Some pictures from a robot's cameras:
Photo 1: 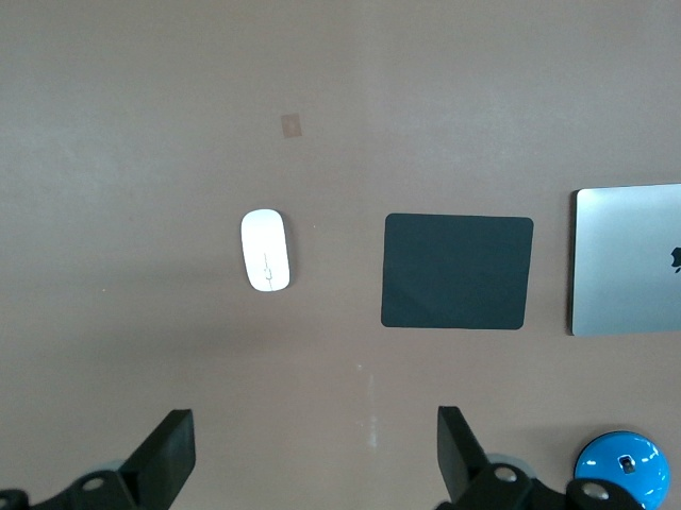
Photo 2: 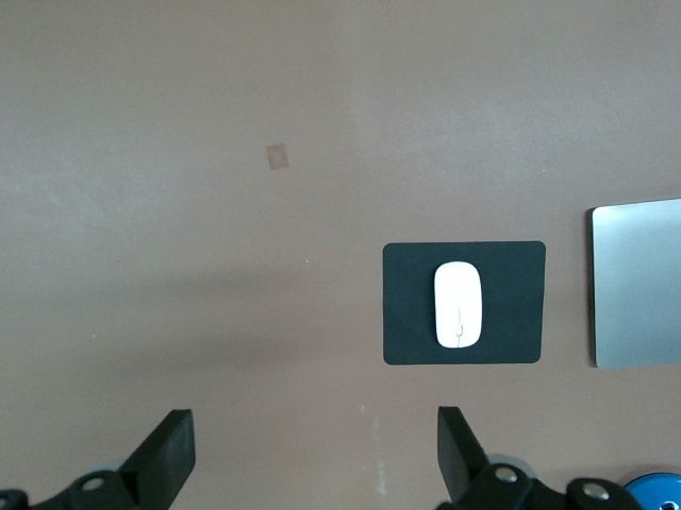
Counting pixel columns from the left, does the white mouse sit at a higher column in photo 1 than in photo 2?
No
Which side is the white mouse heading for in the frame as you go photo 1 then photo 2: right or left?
Right
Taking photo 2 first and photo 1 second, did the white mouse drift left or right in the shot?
Left
